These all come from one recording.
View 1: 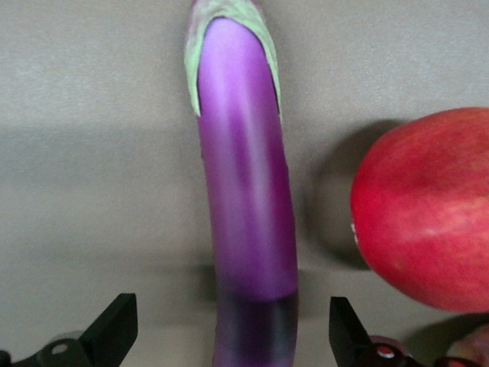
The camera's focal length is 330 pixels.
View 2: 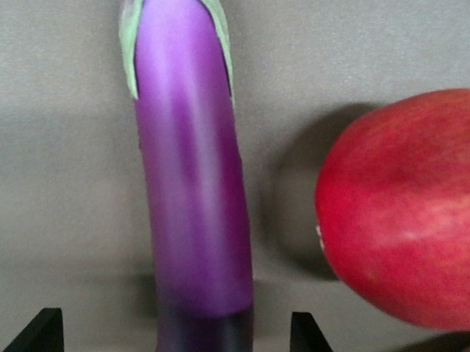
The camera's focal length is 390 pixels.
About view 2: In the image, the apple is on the right.
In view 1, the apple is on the right.
